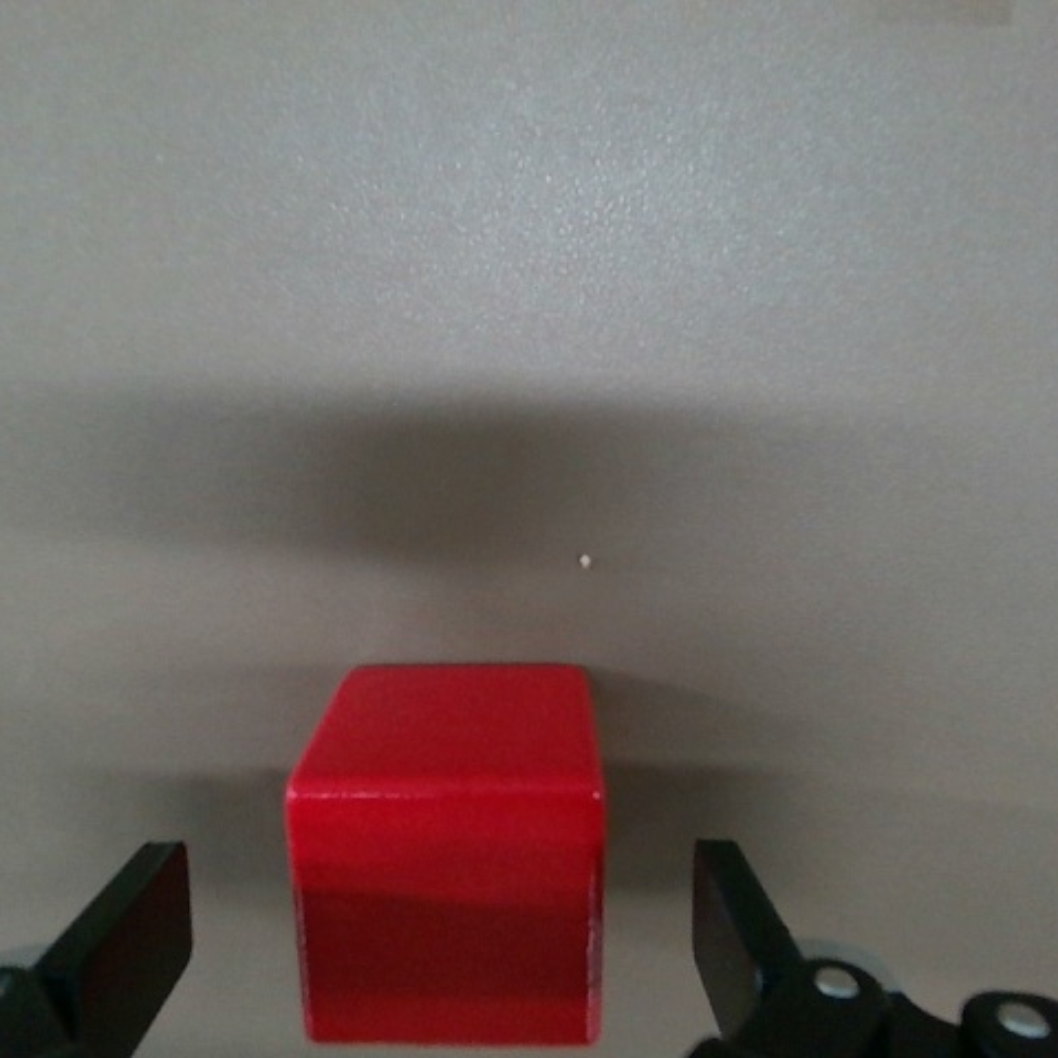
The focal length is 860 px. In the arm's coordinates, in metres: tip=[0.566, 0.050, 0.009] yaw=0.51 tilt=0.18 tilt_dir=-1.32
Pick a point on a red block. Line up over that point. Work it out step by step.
Red block: pixel (448, 816)
Spot straight below the gripper: (442, 861)
Offset right in the image ~ 0.005 m
Offset up in the image ~ 0.028 m
Image right, in the arm's axes = (cos(yaw), sin(yaw)) = (cos(0.51), sin(0.51)) = (0.873, 0.488)
Image up, in the arm's axes = (-sin(yaw), cos(yaw)) = (-0.488, 0.873)
Move = offset right * image right + offset up * image up = 0.005 * (0.873, 0.488) + 0.028 * (-0.488, 0.873) = (-0.009, 0.027) m
Target = tip + move = (0.566, 0.050) + (-0.009, 0.027) = (0.557, 0.077) m
Distance to move = sqrt((-0.009)**2 + 0.027**2) = 0.028 m
Lined up already (within 0.02 m)? 0.028 >= 0.02, so no
